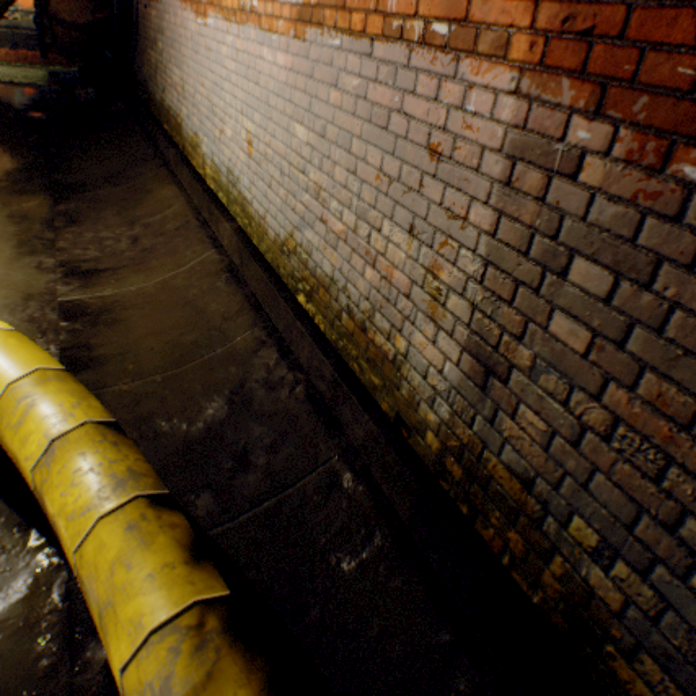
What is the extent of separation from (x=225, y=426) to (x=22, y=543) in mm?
1099

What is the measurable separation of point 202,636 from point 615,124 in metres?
1.87

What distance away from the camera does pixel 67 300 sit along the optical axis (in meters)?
4.09

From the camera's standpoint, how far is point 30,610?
2.36m

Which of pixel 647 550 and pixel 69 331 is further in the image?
pixel 69 331

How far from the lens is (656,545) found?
4.94 ft

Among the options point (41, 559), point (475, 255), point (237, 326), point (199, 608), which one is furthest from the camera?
point (237, 326)

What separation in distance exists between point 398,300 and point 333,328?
0.74 meters

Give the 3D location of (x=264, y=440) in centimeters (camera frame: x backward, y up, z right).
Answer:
(-294, -49, -46)

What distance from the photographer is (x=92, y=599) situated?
1.86 meters

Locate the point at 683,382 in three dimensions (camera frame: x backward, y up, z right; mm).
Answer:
(-1341, -74, 824)

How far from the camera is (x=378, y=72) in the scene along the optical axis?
2211mm

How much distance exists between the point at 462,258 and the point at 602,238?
1.95ft

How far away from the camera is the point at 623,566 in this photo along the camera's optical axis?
161 cm

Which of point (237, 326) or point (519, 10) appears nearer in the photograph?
point (519, 10)

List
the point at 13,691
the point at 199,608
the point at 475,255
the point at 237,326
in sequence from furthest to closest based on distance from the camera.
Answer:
the point at 237,326 → the point at 13,691 → the point at 475,255 → the point at 199,608

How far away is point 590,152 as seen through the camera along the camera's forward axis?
4.63 feet

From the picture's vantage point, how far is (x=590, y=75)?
1.36 m

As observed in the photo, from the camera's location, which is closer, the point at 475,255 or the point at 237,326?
the point at 475,255

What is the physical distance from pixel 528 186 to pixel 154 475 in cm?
180

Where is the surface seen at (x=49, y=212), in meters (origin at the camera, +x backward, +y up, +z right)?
(-5.73, 1.57, -3.45)

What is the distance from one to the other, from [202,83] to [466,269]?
420cm

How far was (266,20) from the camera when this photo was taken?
10.6ft
